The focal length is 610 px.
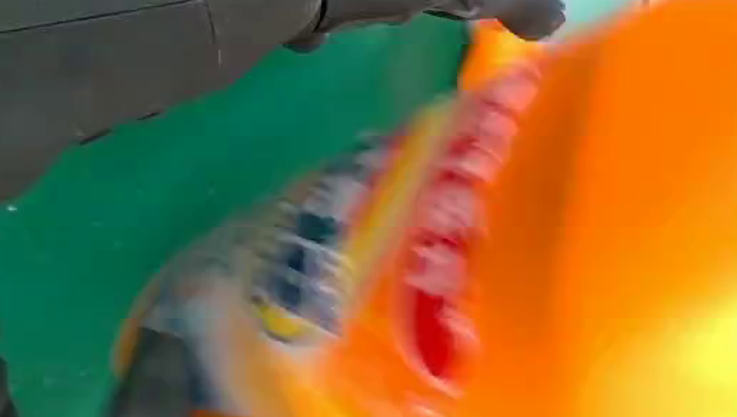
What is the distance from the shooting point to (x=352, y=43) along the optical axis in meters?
0.37

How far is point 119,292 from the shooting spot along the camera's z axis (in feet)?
0.99

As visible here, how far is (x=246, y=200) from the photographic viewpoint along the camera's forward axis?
0.35 metres

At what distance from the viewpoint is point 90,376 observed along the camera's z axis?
0.30m

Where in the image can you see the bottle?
(680, 269)
